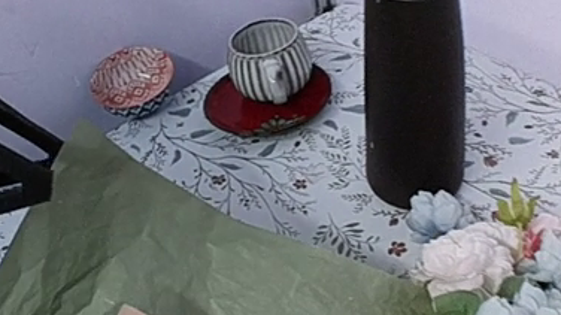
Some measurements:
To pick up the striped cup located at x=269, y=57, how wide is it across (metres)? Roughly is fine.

0.10

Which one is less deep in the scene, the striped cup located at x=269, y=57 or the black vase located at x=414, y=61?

black vase

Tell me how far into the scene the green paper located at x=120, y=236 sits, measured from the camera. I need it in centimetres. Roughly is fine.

33

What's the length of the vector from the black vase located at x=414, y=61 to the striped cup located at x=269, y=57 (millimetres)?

229

